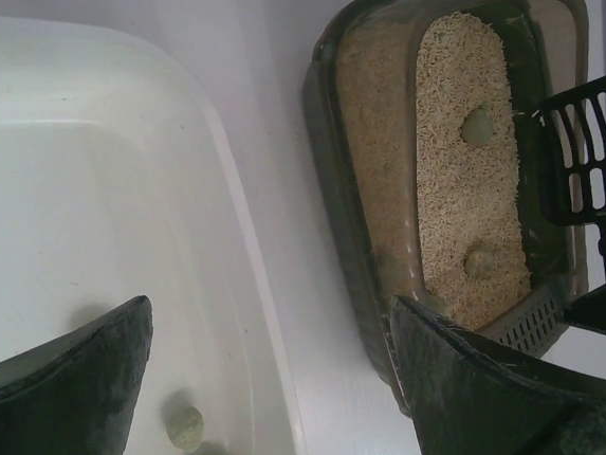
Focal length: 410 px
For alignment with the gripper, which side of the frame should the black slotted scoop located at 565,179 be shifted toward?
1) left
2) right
1
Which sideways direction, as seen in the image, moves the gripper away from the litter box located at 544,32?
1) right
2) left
2
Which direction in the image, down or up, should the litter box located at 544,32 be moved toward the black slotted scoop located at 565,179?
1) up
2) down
2
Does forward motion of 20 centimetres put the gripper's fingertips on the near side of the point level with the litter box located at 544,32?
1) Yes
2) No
1
